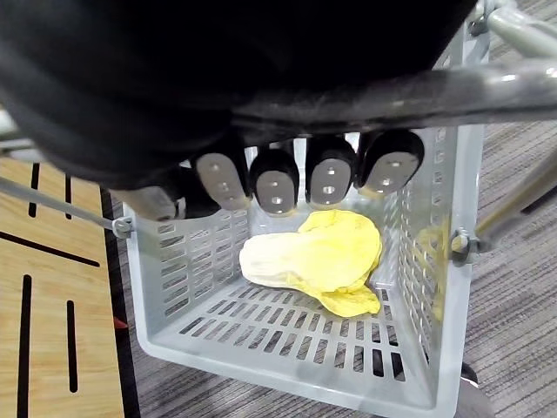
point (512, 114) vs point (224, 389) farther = point (224, 389)
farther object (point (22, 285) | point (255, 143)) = point (22, 285)
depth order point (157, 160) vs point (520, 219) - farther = point (520, 219)
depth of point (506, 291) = 0.50 m
